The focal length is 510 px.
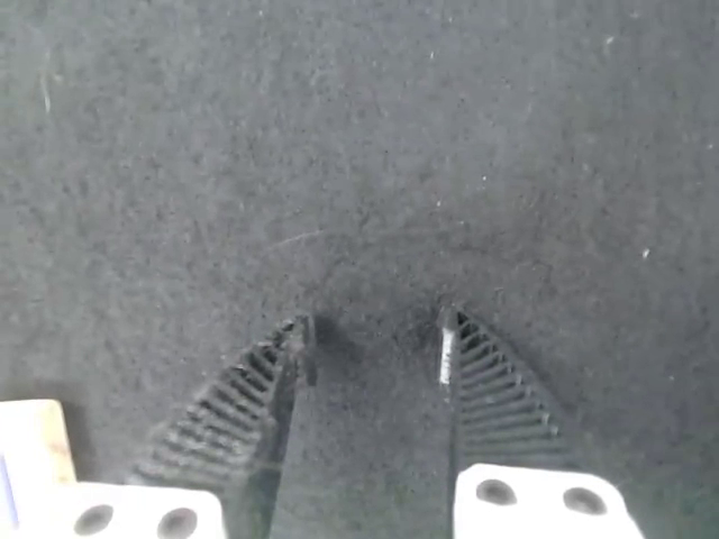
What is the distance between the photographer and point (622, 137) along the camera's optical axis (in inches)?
4.53

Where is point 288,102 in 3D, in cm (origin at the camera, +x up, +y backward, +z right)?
(3.6, -11.6, -1.5)

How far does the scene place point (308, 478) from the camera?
0.127 meters

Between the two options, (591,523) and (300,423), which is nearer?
(591,523)

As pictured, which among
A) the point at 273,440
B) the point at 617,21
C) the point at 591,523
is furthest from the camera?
the point at 617,21

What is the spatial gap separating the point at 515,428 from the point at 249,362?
0.052 m

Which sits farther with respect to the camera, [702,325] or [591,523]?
[702,325]

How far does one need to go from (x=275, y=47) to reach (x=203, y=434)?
0.270 feet

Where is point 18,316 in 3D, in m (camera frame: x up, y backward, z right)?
(-0.013, -0.124, -0.081)

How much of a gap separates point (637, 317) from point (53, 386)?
0.142 m

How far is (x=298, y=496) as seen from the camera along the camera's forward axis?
0.420 feet

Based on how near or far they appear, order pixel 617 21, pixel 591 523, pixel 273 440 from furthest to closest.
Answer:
pixel 617 21 > pixel 273 440 > pixel 591 523

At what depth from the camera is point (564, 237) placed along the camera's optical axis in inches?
4.63

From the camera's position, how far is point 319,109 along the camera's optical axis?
0.379ft

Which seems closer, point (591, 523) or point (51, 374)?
point (591, 523)

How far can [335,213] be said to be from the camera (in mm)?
118

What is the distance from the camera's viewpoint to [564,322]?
0.394 feet

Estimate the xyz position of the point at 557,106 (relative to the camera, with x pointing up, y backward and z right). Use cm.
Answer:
(3.5, -11.4, 4.6)

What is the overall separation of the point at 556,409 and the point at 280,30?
0.316ft

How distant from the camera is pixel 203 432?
0.087 meters

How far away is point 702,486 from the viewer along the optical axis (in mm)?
125

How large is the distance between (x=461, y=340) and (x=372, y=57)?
0.214ft

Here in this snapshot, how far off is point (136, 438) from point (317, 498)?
47mm
